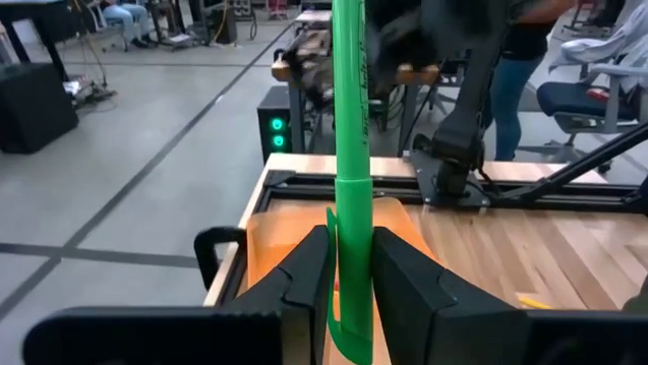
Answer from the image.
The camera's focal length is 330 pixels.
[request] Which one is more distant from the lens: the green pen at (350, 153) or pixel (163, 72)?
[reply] Pixel (163, 72).
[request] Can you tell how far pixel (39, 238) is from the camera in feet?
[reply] About 5.8 feet.
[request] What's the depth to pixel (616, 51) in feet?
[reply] About 6.4 feet.
